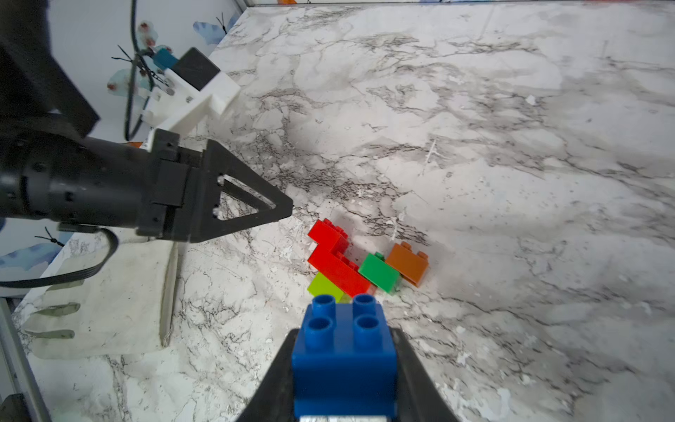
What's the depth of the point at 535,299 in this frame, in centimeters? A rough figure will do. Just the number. 19
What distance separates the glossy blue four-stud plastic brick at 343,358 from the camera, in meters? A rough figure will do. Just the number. 0.07
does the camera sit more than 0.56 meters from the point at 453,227 no
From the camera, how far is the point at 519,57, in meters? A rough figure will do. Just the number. 0.28
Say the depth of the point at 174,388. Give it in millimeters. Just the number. 256
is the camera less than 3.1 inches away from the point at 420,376 yes
